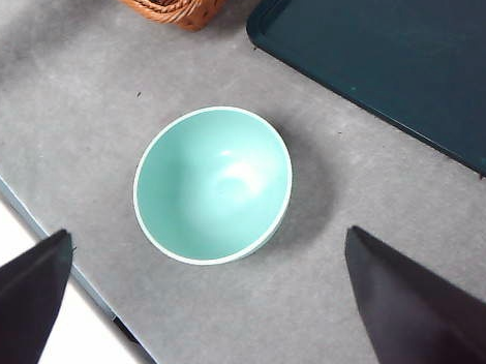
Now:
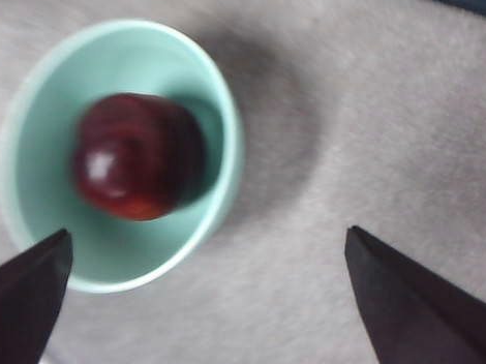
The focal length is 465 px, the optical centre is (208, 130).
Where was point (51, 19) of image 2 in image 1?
[158, 93]
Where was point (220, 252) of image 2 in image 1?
[255, 267]
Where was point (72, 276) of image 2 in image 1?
[169, 256]
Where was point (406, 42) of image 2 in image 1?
[393, 157]
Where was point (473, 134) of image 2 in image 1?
[424, 218]
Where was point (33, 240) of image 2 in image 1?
[143, 231]
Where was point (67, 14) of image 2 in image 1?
[171, 93]
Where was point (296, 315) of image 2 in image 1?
[301, 314]
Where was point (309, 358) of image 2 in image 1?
[306, 342]
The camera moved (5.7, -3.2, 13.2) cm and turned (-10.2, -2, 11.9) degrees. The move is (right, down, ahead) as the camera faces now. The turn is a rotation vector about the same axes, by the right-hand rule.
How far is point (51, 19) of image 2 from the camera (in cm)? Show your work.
In image 1: (158, 93)
Lens distortion: small
Corrected for the turn = (158, 93) rotated by (10.2, 2, -11.9) degrees = (158, 18)
Shift in x = 158 − 51 = 107 px
Pixels from centre = 158 − 208 = -50 px
Depth = (focal length × move right − pixels from centre × move ahead) / shift = (465 × 5.7 − (-50) × 13.2) / 107 = (2650.5 − (-660)) / 107 = 3310.5 / 107 = 30.9 cm
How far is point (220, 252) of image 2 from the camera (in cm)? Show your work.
In image 1: (255, 267)
Lens distortion: small
Corrected for the turn = (255, 267) rotated by (10.2, 2, -11.9) degrees = (288, 168)
Shift in y = 168 − 252 = -84 px
Pixels from centre = 168 − 130 = 38 px
Depth = (focal length × move down − pixels from centre × move ahead) / shift = (465 × (-3.2) − 38 × 13.2) / (-84) = (-1488 − 501.6) / (-84) = -1989.6 / (-84) = 23.7 cm
